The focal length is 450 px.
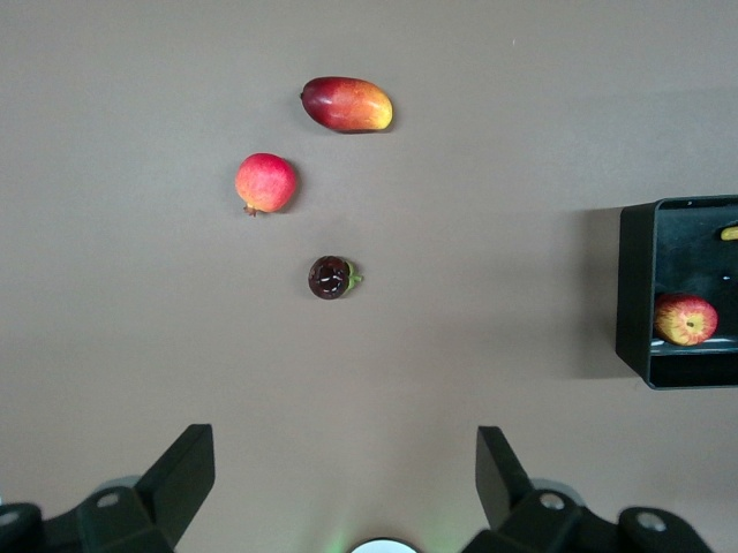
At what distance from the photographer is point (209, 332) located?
691mm

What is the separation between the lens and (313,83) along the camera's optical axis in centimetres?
58.0

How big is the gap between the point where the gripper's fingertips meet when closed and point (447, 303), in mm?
514

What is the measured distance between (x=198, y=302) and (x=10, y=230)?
12.21 inches

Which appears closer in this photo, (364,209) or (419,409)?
(364,209)

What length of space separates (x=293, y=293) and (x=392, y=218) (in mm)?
186

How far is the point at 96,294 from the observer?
691 millimetres

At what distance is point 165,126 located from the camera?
2.118 ft

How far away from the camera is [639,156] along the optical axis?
617 mm

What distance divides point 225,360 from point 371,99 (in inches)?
17.40

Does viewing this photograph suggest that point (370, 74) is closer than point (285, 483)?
Yes

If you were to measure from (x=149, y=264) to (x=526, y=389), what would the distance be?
606mm

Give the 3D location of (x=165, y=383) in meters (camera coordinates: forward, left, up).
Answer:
(0.708, 0.330, -0.162)

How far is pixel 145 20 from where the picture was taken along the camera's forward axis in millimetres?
624

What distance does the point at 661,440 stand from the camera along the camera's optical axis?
2.229 ft

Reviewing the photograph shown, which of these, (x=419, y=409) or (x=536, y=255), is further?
(x=419, y=409)

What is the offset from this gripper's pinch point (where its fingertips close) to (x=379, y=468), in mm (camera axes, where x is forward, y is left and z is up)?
(546, -22, -236)

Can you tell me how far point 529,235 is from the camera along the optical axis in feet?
2.105

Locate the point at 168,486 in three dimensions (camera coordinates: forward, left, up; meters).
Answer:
(0.118, 0.054, -0.055)

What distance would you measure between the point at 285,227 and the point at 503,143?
33.3 cm

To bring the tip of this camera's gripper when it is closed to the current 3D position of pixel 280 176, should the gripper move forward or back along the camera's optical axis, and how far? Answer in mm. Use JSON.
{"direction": "forward", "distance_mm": 423}

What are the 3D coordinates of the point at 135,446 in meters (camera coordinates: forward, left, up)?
(0.729, 0.390, -0.271)

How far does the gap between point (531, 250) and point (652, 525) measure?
1.917 feet

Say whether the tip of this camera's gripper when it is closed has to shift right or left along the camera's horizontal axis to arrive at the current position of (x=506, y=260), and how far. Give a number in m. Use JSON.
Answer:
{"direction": "right", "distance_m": 0.205}

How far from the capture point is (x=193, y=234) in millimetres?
668
